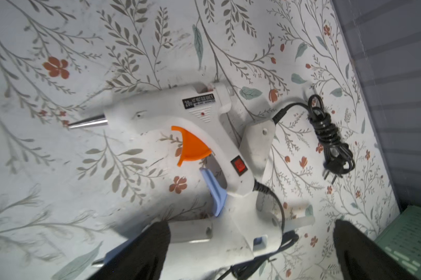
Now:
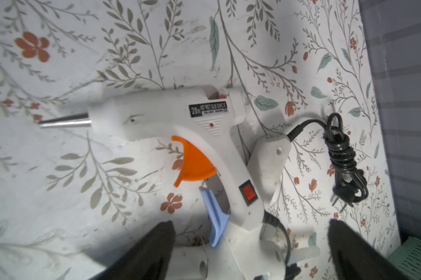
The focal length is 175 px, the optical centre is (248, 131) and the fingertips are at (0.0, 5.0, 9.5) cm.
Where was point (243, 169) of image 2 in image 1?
[233, 148]
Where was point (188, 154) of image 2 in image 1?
[186, 140]
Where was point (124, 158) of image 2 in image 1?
[134, 149]
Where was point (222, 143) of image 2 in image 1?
[213, 128]
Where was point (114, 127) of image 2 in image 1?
[125, 123]
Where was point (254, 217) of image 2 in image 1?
[246, 184]
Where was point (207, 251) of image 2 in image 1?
[212, 220]
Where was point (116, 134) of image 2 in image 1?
[127, 129]
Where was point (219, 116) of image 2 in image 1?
[208, 106]
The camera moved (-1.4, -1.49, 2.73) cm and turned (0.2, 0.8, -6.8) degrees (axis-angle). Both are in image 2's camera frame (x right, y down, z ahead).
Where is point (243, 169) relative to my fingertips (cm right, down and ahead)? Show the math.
In image 1: (233, 148)
Lens distortion: small
Without the rotation = (233, 148) rotated by (-0.2, -0.8, 6.8) degrees = (229, 147)
Disparity in y = 147 - 169 = -22 px
Pixels from centre = 147 - 131 = 16 px
Depth = (focal length · move down - pixels from centre · move ahead) / disparity = (175 · (-1.49) - 16 · 2.73) / (-22) = (-260.75 - 43.68) / (-22) = -304.43 / (-22) = 13.8 cm
Right of the camera ≈ -0.5 cm
Down from the camera ≈ 2.9 cm
From the fingertips = (right, down, depth) - fingertips = (-0.5, 2.9, 13.8) - (0.0, 5.0, 9.5) = (-0.5, -2.1, 4.3) cm
Between the fingers? no
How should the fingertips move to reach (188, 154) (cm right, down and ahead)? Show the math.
In image 1: (186, 140)
Lens distortion: small
Without the rotation = (186, 140) rotated by (-0.2, -0.8, 6.8) degrees = (183, 133)
Disparity in y = 133 - 154 = -21 px
Pixels from centre = 133 - 131 = 2 px
Depth = (focal length · move down - pixels from centre · move ahead) / disparity = (175 · (-1.49) - 2 · 2.73) / (-21) = (-260.75 - 5.46) / (-21) = -266.21 / (-21) = 12.7 cm
Right of the camera = (x - centre x) · depth / focal length = (188 - 248) · 12.7 / 175 = -4.4 cm
Down from the camera = (y - centre y) · depth / focal length = (154 - 131) · 12.7 / 175 = 1.7 cm
From the fingertips = (right, down, depth) - fingertips = (-4.4, 1.7, 12.7) - (0.0, 5.0, 9.5) = (-4.4, -3.3, 3.2) cm
Between the fingers? no
